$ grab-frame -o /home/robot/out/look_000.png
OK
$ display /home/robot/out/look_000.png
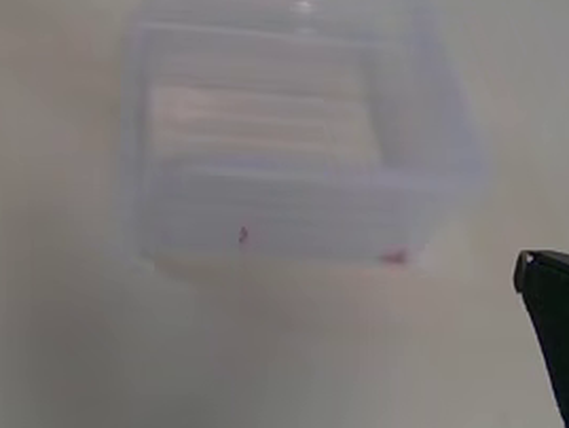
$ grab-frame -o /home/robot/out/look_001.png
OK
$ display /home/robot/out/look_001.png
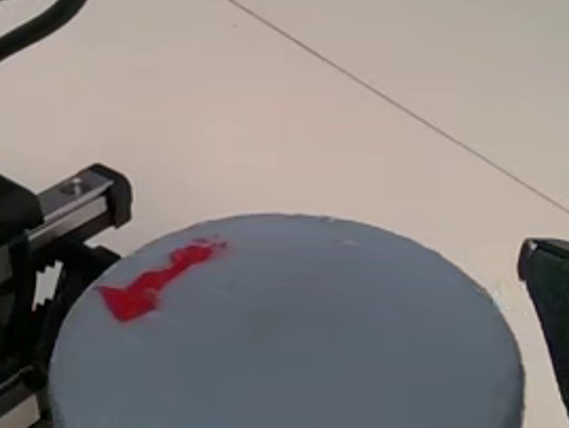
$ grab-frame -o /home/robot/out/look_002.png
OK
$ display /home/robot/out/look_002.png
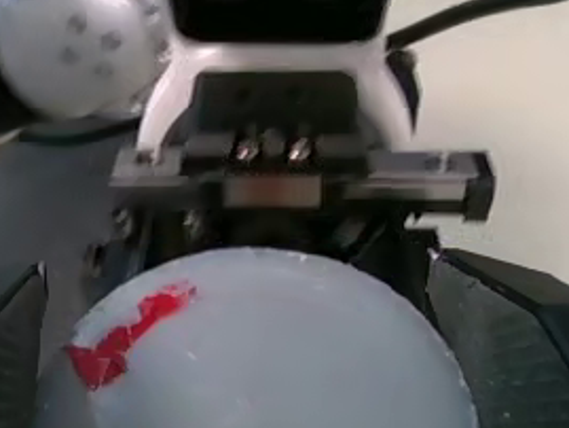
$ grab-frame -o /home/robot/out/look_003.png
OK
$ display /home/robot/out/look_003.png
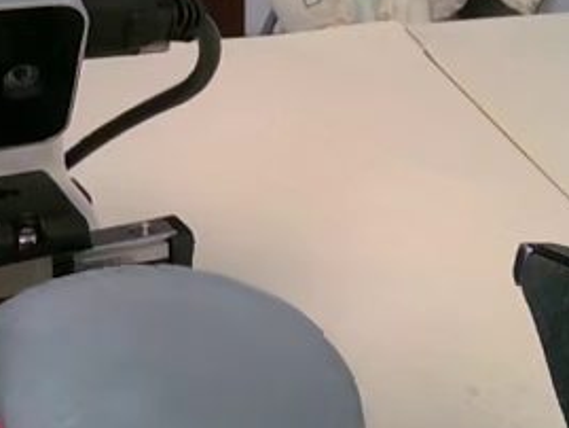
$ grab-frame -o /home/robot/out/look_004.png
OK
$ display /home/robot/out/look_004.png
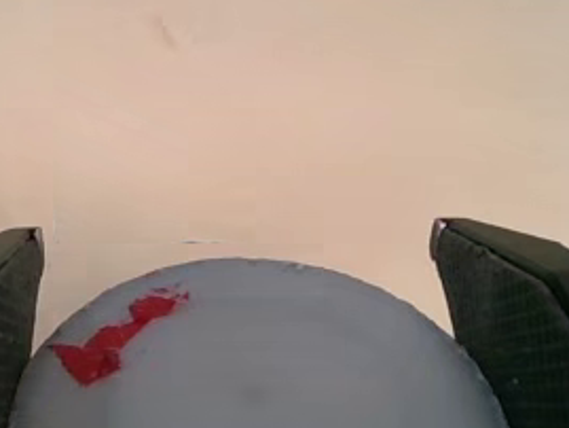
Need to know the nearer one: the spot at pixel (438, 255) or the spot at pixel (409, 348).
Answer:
the spot at pixel (409, 348)
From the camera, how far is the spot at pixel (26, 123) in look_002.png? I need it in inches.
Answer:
approx. 13 inches
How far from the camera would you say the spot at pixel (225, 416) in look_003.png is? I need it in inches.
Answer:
approx. 4 inches
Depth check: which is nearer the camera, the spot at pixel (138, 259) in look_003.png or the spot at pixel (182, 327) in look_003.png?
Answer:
the spot at pixel (182, 327) in look_003.png
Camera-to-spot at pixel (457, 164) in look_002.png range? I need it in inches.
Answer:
approx. 6 inches
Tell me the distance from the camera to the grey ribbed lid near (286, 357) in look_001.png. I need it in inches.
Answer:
approx. 3 inches
